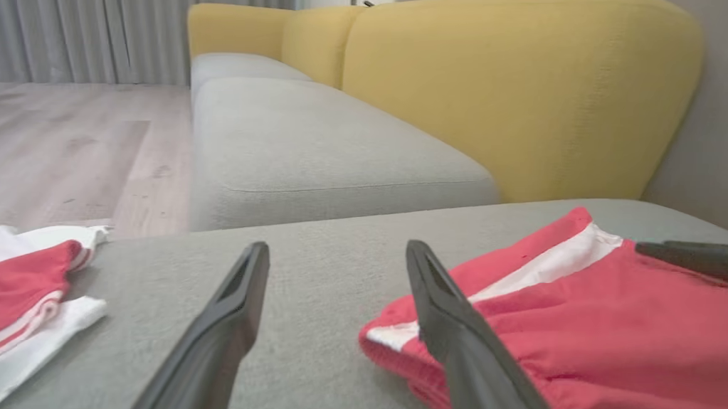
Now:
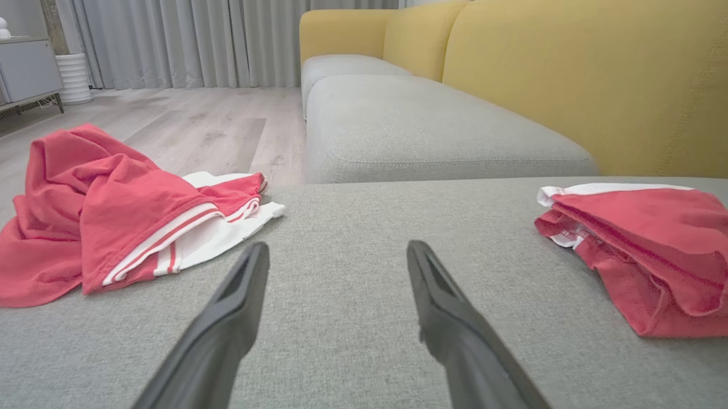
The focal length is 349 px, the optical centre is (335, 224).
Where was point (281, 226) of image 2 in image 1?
[98, 339]
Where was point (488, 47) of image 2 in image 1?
[385, 56]
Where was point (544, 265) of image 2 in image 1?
hidden
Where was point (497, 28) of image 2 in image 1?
[394, 38]
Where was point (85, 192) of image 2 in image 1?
out of view
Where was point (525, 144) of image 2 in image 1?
[430, 164]
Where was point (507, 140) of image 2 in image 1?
[411, 160]
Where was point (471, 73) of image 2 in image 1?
[370, 82]
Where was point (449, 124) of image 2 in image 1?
[350, 142]
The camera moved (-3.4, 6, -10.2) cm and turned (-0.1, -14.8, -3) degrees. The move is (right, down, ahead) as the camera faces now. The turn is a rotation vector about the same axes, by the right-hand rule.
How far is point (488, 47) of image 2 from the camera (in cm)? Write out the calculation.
Match in image 1: (385, 56)
Lens distortion: small
Corrected for the turn = (385, 56) rotated by (0.1, 14.8, 3) degrees = (493, 48)
Shift in x = 493 - 488 = 5 px, too small to triangulate
Depth: about 117.5 cm
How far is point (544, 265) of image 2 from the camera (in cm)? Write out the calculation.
Match in image 1: hidden, so can't triangulate
Depth: about 26.3 cm
